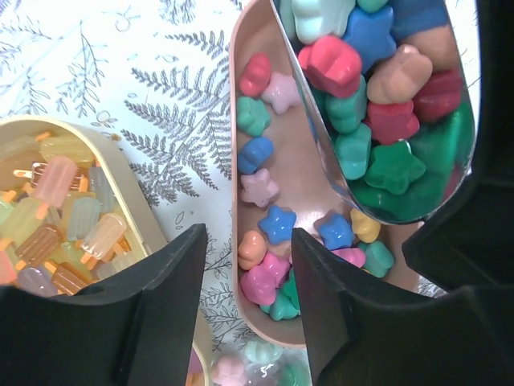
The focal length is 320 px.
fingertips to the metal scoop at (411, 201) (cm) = 7.2
